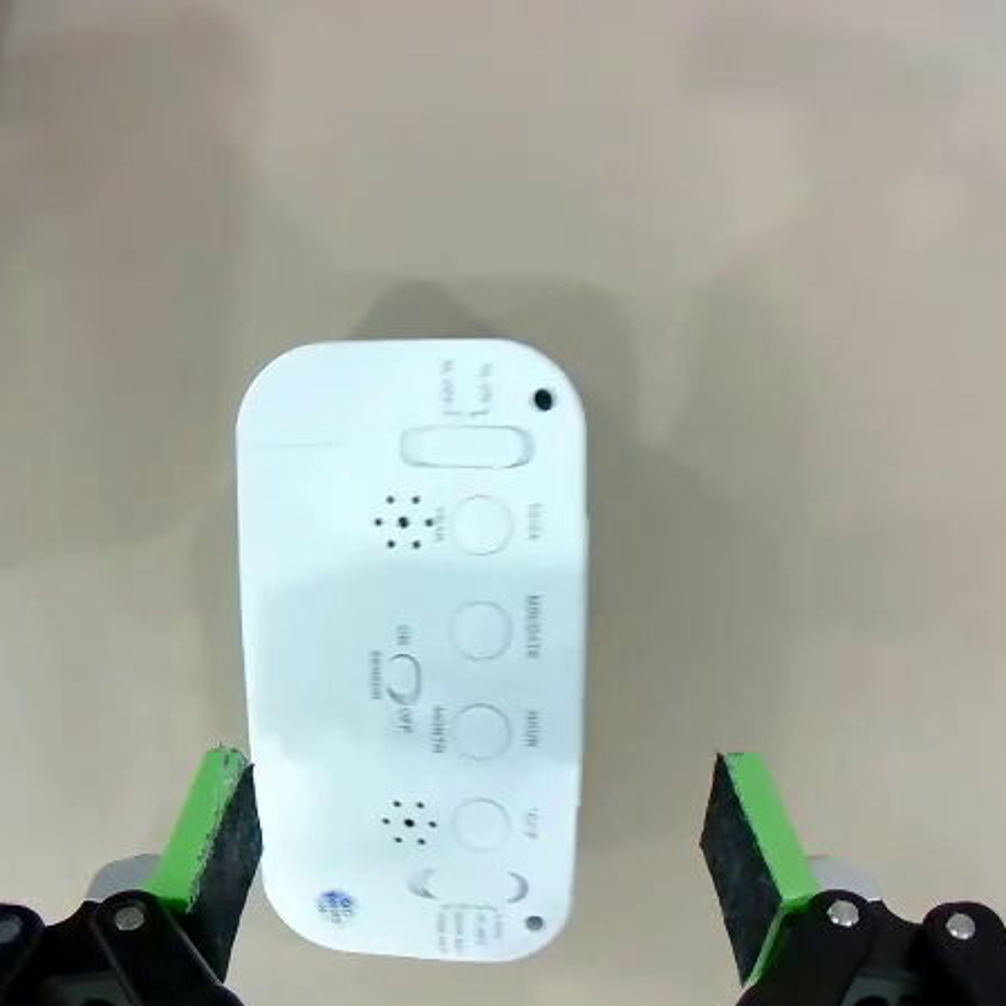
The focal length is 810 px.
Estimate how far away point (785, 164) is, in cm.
18.3
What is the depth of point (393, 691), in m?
0.163
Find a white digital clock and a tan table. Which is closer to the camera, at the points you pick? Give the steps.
White digital clock: pixel (413, 648), depth ≈ 16.1 cm
Tan table: pixel (906, 337), depth ≈ 18.5 cm
Comparison: 16.1 < 18.5
Closer to the camera: white digital clock
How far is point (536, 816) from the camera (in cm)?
16.2
